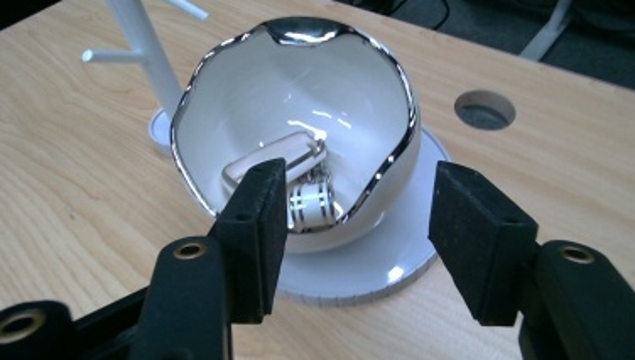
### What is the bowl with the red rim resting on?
The bowl's rim is shiny silver, not red, and it rests on a round white base.

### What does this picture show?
A black gripper reaches toward a white bowl with a wavy silver rim, holding a few small items, on a round white base on a light wooden table beside a white stand with pegs.

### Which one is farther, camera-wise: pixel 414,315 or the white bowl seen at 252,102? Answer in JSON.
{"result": "white bowl seen at 252,102"}

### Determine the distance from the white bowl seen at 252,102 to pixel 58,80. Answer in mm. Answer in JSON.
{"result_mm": 272}

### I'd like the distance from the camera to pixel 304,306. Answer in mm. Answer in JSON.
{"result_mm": 225}

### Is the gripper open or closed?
The gripper is open, with a wide gap between its two black fingers.

